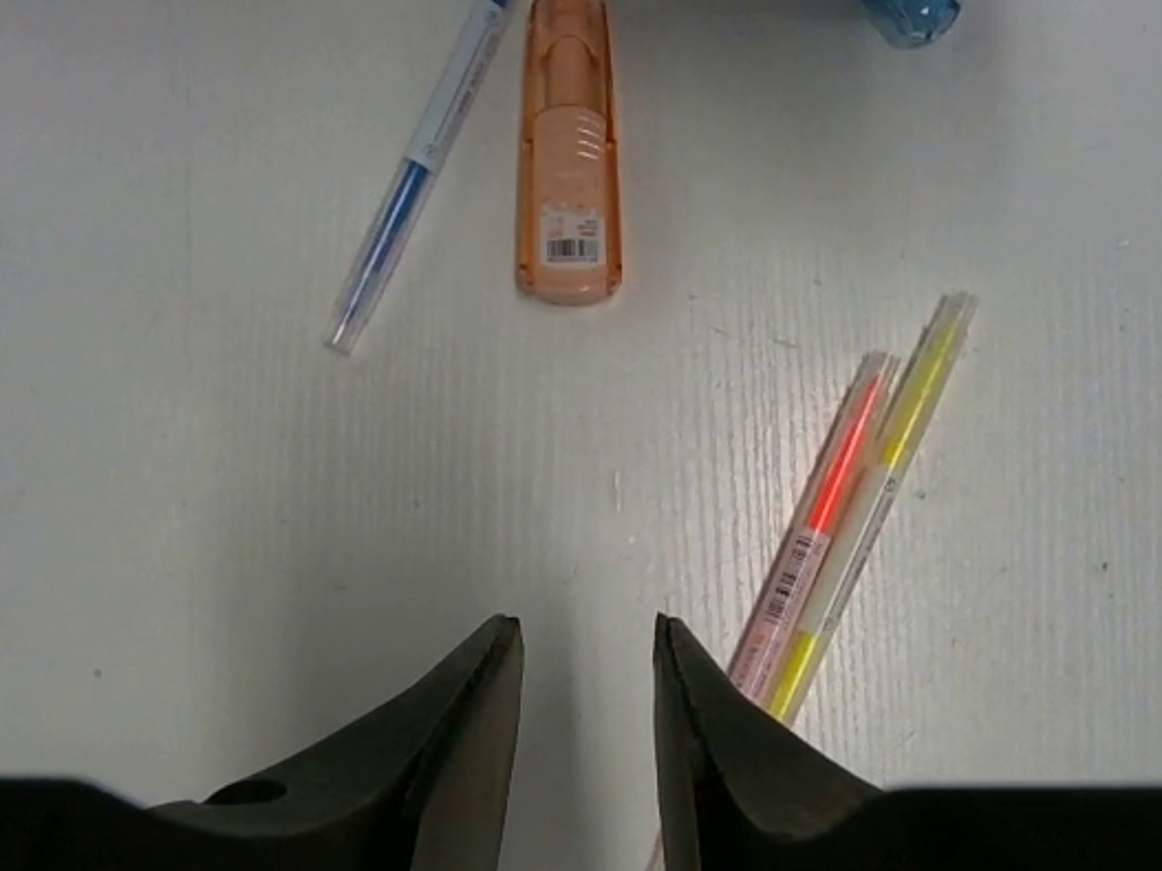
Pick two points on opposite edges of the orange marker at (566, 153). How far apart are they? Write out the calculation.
Actual size ≈ 2.6 cm
Edges: (521, 153), (618, 153)
Size in pixels = 618 - 521 = 97 px
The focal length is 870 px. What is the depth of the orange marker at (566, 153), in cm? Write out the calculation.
Depth = focal length * actual size / size in pixels = 870 * 2.6 / 97 = 23.3 cm
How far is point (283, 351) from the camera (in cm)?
23.3
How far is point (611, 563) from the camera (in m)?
0.232
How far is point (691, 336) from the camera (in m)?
0.235
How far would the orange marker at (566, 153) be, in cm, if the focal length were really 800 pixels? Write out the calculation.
Depth = focal length * actual size / size in pixels = 800 * 2.6 / 97 = 21.4 cm
